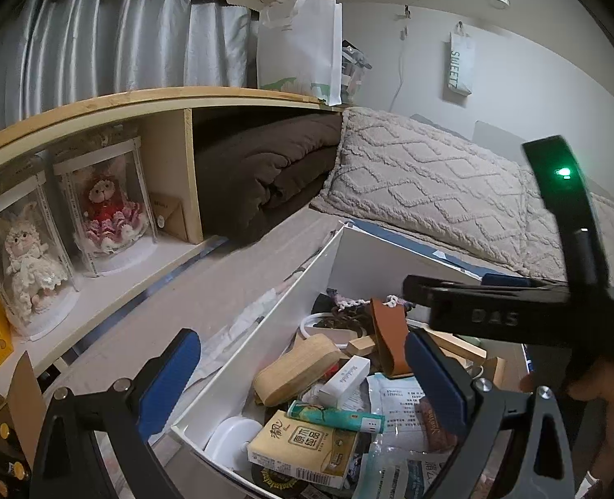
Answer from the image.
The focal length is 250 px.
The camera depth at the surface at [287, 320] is 0.24 metres.
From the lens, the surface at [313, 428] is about 0.16 metres away.
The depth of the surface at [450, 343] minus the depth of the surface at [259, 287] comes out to -0.15 metres.
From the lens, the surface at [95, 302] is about 0.28 metres away.
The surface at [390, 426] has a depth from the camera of 0.16 metres.
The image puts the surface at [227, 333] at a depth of 0.31 metres.
